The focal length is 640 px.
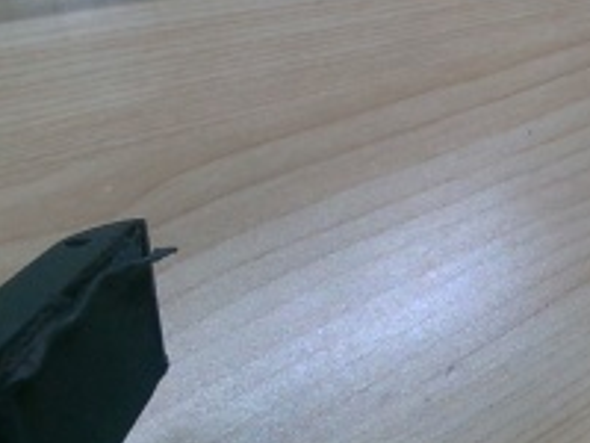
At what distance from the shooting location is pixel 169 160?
17.0 centimetres

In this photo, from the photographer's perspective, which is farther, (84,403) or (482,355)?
(482,355)

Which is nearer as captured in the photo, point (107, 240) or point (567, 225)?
point (107, 240)

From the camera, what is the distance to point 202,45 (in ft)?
0.638

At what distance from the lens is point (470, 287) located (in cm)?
15.9

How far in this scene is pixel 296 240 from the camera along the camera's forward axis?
161 mm

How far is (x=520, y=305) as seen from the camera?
15.7 centimetres

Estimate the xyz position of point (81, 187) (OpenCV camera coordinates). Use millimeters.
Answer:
(-50, -8, 163)

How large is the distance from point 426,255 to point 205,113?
7.1 centimetres

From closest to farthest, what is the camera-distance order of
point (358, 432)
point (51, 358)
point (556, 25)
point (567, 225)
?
point (51, 358) < point (358, 432) < point (567, 225) < point (556, 25)

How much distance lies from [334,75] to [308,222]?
2.11 inches

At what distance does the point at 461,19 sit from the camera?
216mm

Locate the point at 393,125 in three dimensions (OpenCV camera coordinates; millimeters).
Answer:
(29, -28, 186)

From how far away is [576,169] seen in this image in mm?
184

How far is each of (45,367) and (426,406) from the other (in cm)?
9.2

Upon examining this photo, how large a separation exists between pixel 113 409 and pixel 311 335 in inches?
2.58

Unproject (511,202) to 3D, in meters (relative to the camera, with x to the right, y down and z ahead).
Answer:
(0.061, -0.006, 0.175)

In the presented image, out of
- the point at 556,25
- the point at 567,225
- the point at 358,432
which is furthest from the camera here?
the point at 556,25

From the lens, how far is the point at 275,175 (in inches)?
6.74

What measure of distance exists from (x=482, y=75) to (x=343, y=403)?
11.8cm

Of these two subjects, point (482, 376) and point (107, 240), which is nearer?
point (107, 240)

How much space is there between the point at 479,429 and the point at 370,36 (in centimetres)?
12.6

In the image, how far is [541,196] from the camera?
0.581 ft
